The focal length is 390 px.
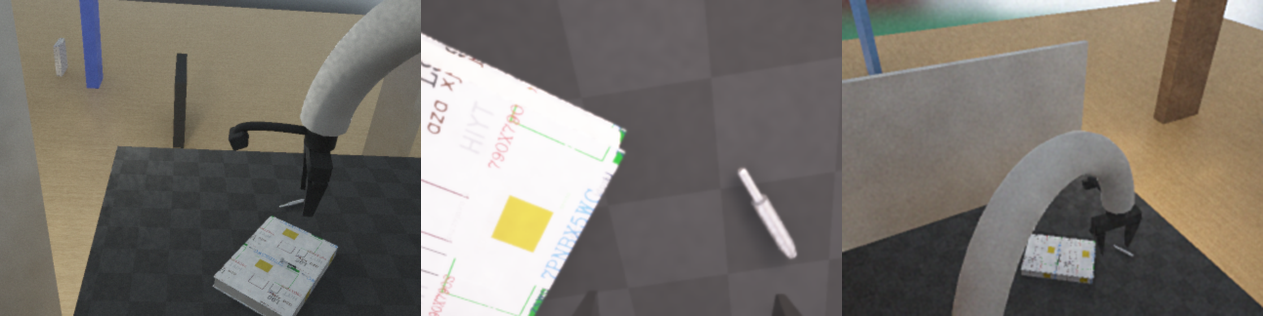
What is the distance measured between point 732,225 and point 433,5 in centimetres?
14.7

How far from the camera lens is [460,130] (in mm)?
138

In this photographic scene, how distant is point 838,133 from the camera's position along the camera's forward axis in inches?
6.20

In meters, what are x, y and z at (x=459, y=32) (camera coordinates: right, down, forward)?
(-0.060, -0.045, 0.143)

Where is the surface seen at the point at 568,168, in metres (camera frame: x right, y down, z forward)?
(-0.023, 0.004, 0.144)

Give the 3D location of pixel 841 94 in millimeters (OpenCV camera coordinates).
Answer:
(83, -25, 150)

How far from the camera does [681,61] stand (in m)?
0.15

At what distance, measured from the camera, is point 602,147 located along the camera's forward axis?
140 mm

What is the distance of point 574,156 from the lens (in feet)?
0.46

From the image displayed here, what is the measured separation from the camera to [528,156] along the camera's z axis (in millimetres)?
142

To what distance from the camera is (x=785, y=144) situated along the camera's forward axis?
16.0 cm

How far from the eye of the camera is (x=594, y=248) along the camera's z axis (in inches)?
7.33

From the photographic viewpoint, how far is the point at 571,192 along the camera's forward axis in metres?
0.15
